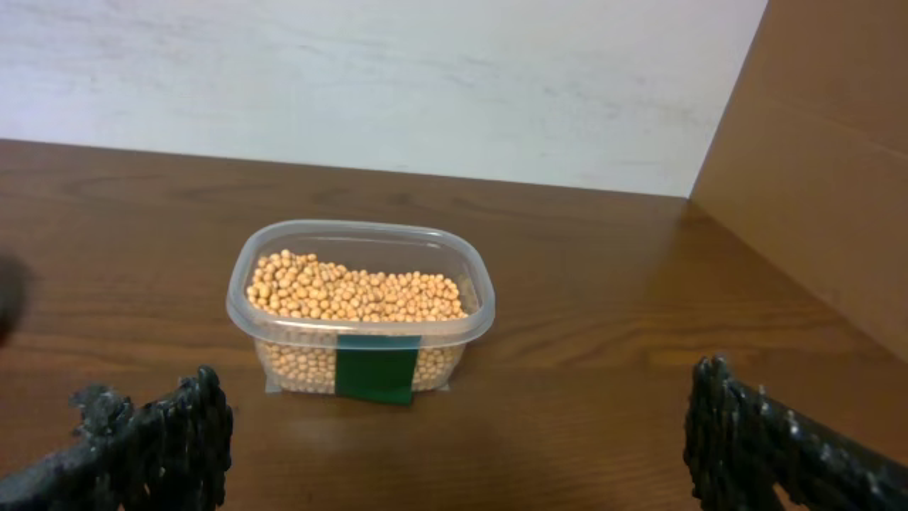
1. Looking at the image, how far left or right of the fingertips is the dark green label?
Something like 47 mm left.
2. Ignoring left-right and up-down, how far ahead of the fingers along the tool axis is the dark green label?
Around 151 mm to go.
